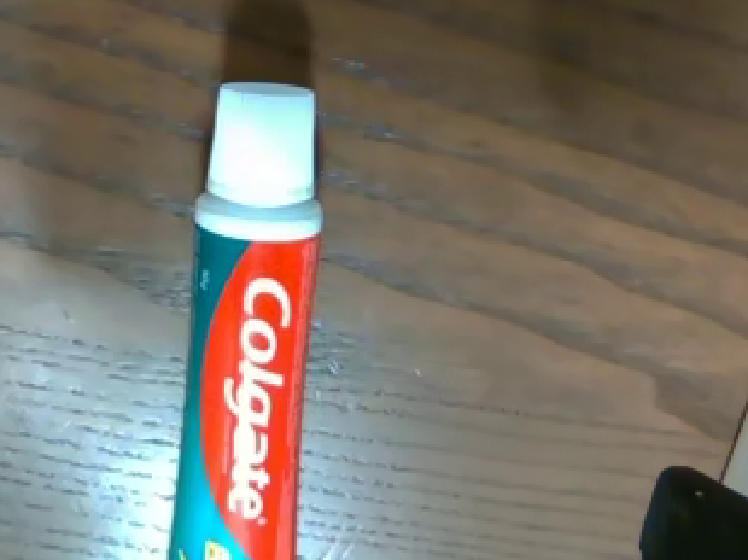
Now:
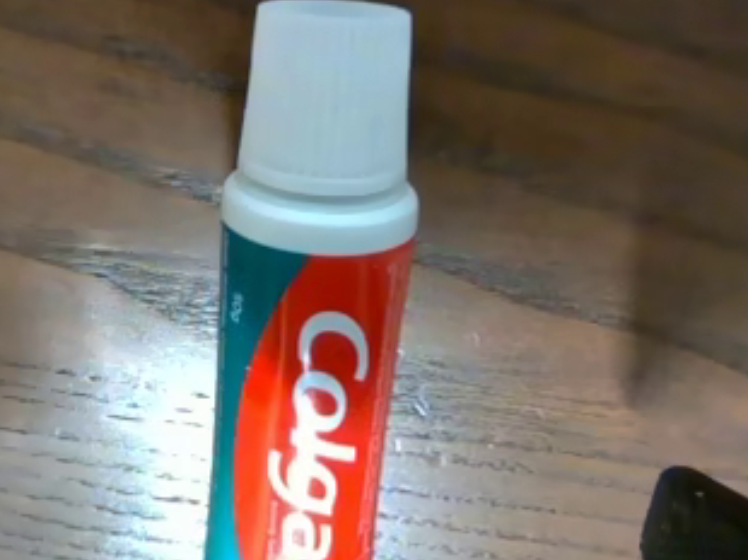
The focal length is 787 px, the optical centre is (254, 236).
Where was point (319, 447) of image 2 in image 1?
[257, 374]
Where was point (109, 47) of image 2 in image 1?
[121, 111]
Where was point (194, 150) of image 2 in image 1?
[175, 181]
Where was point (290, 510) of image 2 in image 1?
[239, 422]
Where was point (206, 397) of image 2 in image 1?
[179, 358]
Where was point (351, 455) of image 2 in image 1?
[279, 380]
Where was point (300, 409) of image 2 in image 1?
[245, 346]
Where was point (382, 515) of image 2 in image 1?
[307, 446]
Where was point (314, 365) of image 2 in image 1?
[255, 315]
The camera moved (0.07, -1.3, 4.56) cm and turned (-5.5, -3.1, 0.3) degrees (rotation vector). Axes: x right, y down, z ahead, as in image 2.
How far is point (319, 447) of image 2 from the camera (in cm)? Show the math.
In image 1: (257, 374)
Lens distortion: small
With the camera's turn undone = (257, 374) rotated by (5.5, 3.1, -0.3) degrees = (300, 297)
Disparity in y = 297 − 447 = -150 px
Pixels from centre = 297 − 236 = 61 px
Depth = (focal length × move down − pixels from centre × move ahead) ÷ disparity = (787 × (-1.3) − 61 × 4.56) ÷ (-150) = (-1023.1 − 278.16) ÷ (-150) = -1301.26 ÷ (-150) = 8.7 cm
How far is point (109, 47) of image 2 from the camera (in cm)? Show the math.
In image 1: (121, 111)
Lens distortion: small
With the camera's turn undone = (121, 111) rotated by (5.5, 3.1, -0.3) degrees = (161, 34)
Disparity in x = 161 − 109 = 52 px
Pixels from centre = 161 − 254 = -93 px
Depth = (focal length × move right − pixels from centre × move ahead) ÷ disparity = (787 × 0.07 − (-93) × 4.56) ÷ 52 = (55.09 − (-424.08)) ÷ 52 = 479.17 ÷ 52 = 9.2 cm
